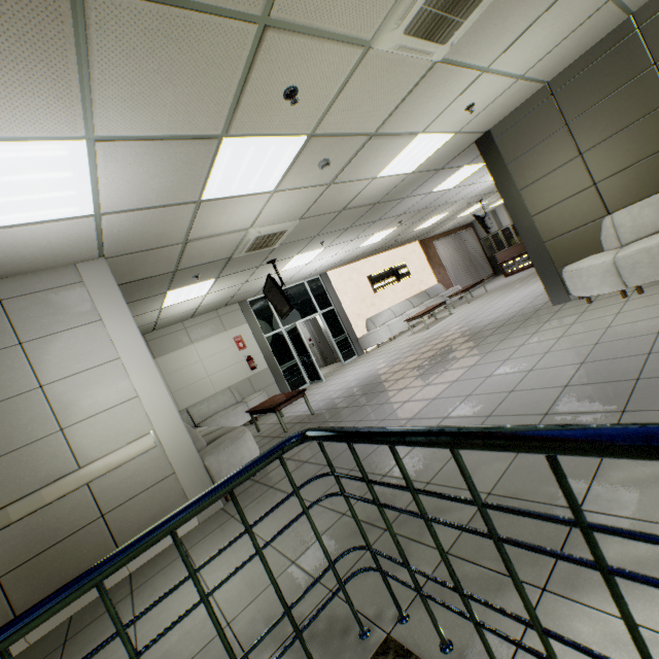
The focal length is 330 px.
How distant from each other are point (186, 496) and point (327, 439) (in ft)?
10.6

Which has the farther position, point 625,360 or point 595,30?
point 595,30

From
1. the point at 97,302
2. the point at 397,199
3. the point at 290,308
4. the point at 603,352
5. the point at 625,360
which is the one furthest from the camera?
the point at 397,199

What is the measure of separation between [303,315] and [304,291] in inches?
34.5

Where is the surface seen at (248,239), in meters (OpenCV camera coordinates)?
(-1.31, -1.46, 5.35)

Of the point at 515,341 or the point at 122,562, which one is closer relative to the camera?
the point at 122,562

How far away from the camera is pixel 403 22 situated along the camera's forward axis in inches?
98.7

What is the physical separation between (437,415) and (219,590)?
8.26ft

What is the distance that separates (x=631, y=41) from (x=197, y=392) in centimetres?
1025

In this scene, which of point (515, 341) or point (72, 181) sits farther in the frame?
point (515, 341)

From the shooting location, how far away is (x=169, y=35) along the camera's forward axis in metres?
1.90

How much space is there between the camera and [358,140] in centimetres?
402

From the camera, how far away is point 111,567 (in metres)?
1.14

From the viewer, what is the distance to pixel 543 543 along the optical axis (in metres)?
1.58

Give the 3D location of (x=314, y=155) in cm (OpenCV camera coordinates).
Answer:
(-18, -205, 390)

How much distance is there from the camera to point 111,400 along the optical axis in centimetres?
365

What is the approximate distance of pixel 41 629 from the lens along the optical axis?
295 cm

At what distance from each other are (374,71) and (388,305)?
35.1 ft

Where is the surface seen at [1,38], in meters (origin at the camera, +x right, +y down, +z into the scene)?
(-1.56, -1.39, 1.57)

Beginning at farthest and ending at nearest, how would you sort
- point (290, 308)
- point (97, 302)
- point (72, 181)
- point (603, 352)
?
point (290, 308)
point (97, 302)
point (603, 352)
point (72, 181)

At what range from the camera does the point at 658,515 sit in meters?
1.46

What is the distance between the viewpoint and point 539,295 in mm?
7547

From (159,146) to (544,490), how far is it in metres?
3.63
